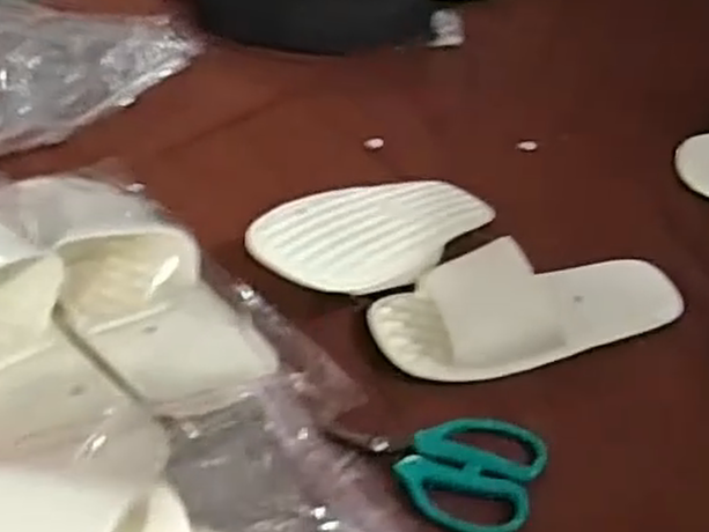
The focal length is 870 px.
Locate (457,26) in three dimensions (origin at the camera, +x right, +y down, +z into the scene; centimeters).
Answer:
(12.6, -28.0, 101.7)

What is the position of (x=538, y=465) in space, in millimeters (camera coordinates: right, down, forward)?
(118, 126, 536)

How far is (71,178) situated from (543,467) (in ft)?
1.534

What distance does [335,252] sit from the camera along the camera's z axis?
2.042 feet

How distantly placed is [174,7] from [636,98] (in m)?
0.536

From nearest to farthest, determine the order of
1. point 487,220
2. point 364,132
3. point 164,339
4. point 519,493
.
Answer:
point 519,493 → point 164,339 → point 487,220 → point 364,132

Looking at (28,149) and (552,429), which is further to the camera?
(28,149)

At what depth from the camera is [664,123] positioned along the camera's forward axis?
857mm

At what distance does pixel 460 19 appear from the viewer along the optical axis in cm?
102.8

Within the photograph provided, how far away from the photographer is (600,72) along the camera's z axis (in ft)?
3.092

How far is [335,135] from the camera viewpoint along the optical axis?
83.6cm

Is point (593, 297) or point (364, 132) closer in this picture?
point (593, 297)

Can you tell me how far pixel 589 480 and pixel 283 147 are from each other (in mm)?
432

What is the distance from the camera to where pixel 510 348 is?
0.599 meters

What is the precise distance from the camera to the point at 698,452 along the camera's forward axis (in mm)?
520

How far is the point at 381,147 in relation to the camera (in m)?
0.835

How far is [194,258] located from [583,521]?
0.353 metres

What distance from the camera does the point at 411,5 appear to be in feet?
3.480

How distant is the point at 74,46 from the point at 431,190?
1.523 ft

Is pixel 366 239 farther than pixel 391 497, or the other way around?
pixel 366 239

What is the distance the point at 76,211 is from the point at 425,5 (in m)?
0.510

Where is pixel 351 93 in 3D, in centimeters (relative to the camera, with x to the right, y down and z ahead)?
(0.3, -17.0, 87.6)

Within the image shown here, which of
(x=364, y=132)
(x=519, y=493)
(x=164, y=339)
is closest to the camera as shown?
(x=519, y=493)
